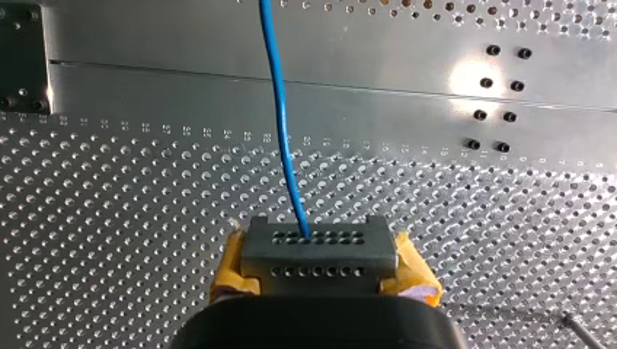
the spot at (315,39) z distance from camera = 0.410 m.
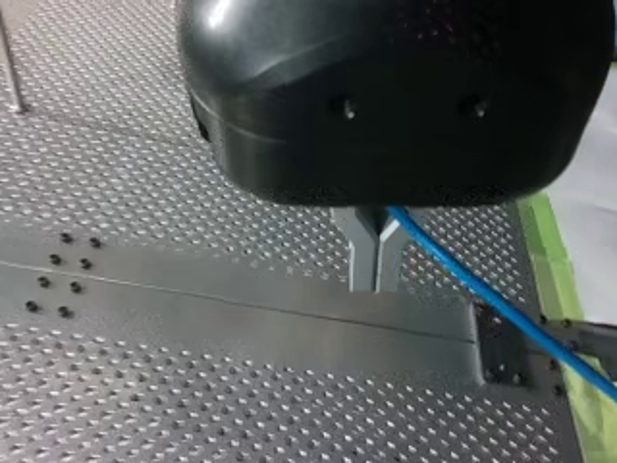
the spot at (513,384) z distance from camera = 0.587 m.
